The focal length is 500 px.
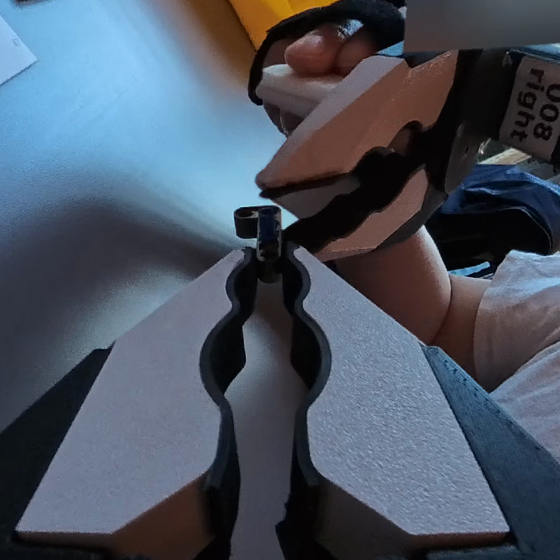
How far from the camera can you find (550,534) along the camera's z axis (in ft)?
0.21

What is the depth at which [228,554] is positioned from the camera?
0.605 feet

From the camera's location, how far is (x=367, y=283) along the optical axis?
1.311ft

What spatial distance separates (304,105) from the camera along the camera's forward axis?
0.17 meters

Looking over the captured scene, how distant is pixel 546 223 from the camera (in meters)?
1.07

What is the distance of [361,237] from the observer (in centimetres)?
18.4

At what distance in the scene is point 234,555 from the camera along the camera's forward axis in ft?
0.64

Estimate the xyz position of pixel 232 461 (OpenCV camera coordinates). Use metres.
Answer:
(-0.007, 0.029, 0.078)

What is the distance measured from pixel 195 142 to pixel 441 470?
27.4 cm

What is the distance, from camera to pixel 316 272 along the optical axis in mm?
119

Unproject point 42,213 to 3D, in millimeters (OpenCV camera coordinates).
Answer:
(-82, -23, 174)

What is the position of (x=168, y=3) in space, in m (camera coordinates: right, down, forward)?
(-0.077, -0.192, 0.355)

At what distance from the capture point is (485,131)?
0.808 feet

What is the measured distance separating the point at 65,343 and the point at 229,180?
7.82 inches
